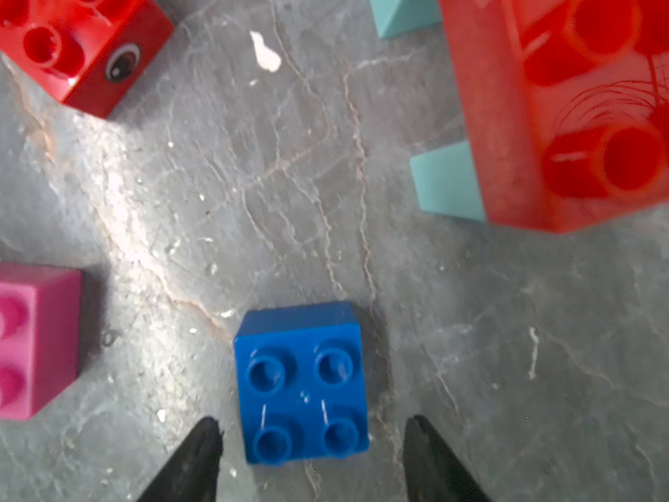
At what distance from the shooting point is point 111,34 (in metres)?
0.077

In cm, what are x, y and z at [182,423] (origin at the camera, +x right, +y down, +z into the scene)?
(-4.7, 4.8, 11.1)

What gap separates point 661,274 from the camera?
0.119 metres

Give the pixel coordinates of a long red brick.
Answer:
(602,67)

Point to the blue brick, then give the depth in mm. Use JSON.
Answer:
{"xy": [303, 383], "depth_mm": 92}

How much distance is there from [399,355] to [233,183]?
0.069 meters

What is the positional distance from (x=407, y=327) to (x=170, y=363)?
72mm

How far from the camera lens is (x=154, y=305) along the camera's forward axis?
10.5 cm

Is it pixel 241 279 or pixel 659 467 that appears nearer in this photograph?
pixel 241 279

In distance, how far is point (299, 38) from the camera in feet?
0.323

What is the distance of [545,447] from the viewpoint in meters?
0.123

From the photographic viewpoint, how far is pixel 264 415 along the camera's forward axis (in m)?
0.091

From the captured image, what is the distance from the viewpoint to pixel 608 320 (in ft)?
0.391

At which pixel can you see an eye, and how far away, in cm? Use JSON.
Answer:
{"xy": [123, 63], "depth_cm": 8.6}

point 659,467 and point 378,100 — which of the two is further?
point 659,467

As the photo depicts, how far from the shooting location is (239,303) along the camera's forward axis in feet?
0.353

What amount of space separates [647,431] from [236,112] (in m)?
0.158

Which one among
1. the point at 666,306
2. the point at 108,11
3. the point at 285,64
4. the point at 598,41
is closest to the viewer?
the point at 598,41

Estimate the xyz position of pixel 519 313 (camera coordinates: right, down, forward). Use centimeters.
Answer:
(5.6, 1.7, 11.6)

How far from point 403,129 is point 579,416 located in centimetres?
10.1
